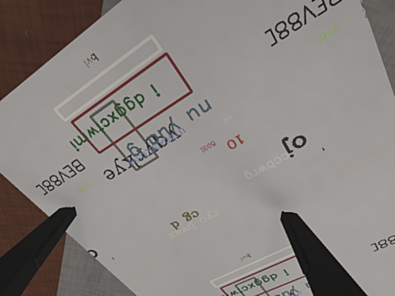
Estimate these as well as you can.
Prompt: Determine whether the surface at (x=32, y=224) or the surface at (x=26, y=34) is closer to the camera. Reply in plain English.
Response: The surface at (x=26, y=34).

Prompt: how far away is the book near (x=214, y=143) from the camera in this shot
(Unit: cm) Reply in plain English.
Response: About 10.7 centimetres from the camera.

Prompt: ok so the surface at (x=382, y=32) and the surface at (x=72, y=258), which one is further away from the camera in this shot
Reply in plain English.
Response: The surface at (x=72, y=258) sits farther back.

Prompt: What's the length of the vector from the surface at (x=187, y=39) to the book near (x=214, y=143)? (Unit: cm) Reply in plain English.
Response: That's roughly 4.2 centimetres.

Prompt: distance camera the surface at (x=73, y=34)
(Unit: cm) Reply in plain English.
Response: The depth is 10.5 centimetres.

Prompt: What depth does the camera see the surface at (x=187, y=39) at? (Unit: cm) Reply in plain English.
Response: The depth is 9.0 centimetres.

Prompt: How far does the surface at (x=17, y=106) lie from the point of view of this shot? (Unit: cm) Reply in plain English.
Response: 10.1 centimetres, roughly.

